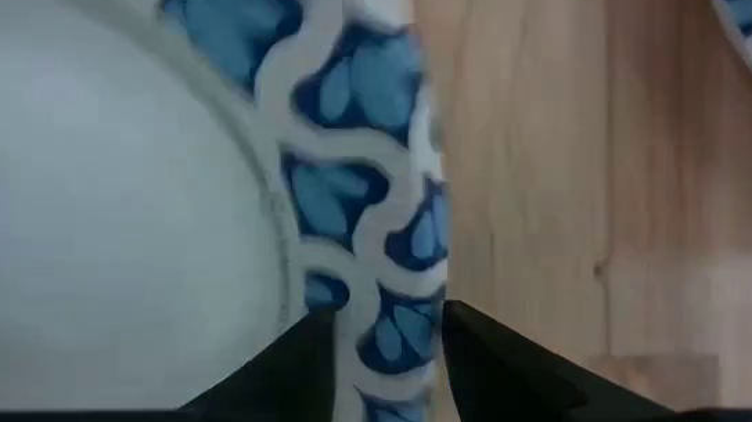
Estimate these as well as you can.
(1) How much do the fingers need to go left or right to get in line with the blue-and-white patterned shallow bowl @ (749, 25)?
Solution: right by 9.7 centimetres
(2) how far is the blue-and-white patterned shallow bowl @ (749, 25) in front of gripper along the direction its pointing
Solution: about 3.5 centimetres
